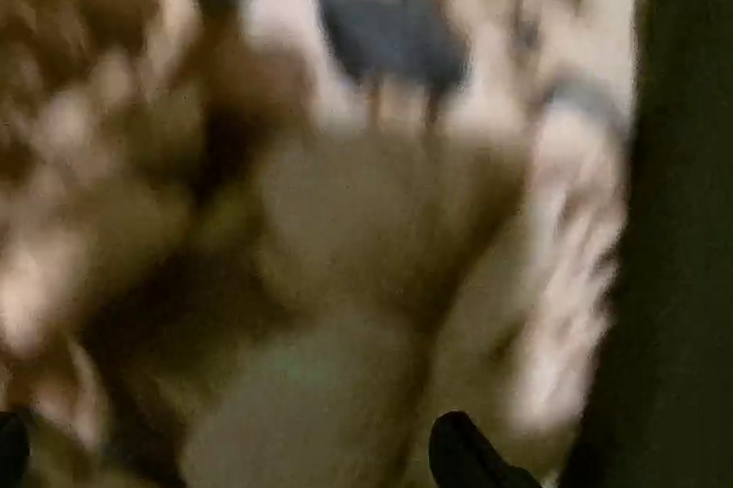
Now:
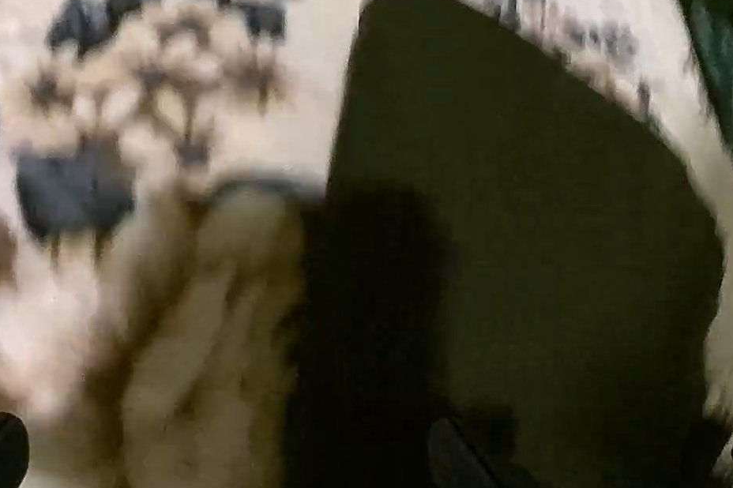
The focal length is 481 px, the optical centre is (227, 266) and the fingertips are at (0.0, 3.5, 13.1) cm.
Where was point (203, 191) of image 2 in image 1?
[538, 82]
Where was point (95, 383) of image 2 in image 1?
[413, 298]
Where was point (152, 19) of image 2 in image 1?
out of view
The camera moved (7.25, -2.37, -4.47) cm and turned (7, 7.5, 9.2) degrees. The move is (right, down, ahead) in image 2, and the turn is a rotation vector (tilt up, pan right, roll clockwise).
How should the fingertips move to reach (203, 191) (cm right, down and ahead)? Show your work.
In image 1: (538, 82)
Lens distortion: too large to triangulate
Estimated depth ≈ 16.7 cm
Right of the camera = (x − centre x) × depth / focal length = (203 − 227) × 16.7 / 481 = -0.8 cm
Down from the camera = (y − centre y) × depth / focal length = (191 − 266) × 16.7 / 481 = -2.6 cm
From the fingertips = (right, down, depth) − fingertips = (-0.8, -2.6, 16.7) − (0.0, 3.5, 13.1) = (-0.8, -6.1, 3.6) cm
Would the fingertips close on that exact spot? no
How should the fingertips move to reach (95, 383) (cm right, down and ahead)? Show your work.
In image 1: (413, 298)
Lens distortion: small
With the camera's turn undone = (413, 298) rotated by (-7, -7.5, -9.2) degrees = (353, 331)
Disparity in x = 353 − 95 = 258 px
Pixels from centre = 353 − 227 = 126 px
Depth = (focal length × move right − pixels from centre × move ahead) / disparity = (481 × 7.25 − 126 × (-4.47)) / 258 = (3487.25 − (-563.22)) / 258 = 4050.47 / 258 = 15.7 cm
Right of the camera ≈ -4.5 cm
Down from the camera ≈ 4.0 cm
From the fingertips = (right, down, depth) − fingertips = (-4.5, 4.0, 15.7) − (0.0, 3.5, 13.1) = (-4.5, 0.5, 2.6) cm
Would the fingertips close on that exact spot? no
